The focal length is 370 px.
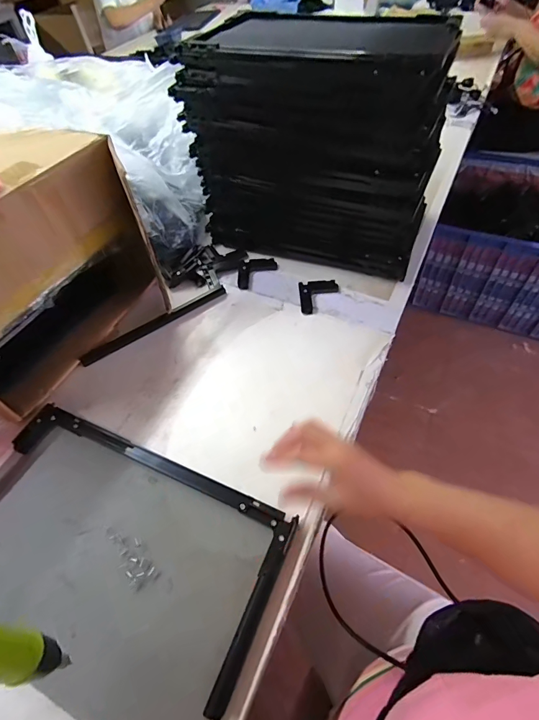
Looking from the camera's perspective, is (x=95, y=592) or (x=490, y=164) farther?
(x=490, y=164)

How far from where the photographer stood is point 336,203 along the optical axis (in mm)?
649

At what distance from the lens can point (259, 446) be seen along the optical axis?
503 mm

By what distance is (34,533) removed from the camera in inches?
17.53

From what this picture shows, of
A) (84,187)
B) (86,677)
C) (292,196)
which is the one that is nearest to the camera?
(86,677)

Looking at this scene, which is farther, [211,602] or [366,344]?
[366,344]

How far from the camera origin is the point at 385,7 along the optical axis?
1.779 metres

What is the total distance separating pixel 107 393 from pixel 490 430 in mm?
1203

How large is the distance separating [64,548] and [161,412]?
20.2 centimetres

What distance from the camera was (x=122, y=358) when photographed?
621mm

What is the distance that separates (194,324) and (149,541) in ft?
1.162

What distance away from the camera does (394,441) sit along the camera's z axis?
4.181ft

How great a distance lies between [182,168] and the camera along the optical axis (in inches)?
27.96

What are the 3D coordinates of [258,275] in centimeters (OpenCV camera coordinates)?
(-2.3, -16.6, 72.5)

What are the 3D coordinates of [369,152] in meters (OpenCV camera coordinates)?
(0.150, -0.312, 0.551)

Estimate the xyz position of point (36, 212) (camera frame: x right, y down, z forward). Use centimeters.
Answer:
(-30.0, -19.0, 47.3)

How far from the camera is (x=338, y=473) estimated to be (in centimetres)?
38.3

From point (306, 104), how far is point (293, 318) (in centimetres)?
32.6

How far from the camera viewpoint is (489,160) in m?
1.674

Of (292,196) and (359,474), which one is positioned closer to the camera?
(359,474)

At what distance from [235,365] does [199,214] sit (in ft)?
1.187

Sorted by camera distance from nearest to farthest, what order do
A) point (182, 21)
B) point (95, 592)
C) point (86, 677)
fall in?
1. point (86, 677)
2. point (95, 592)
3. point (182, 21)

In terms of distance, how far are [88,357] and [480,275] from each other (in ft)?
4.647
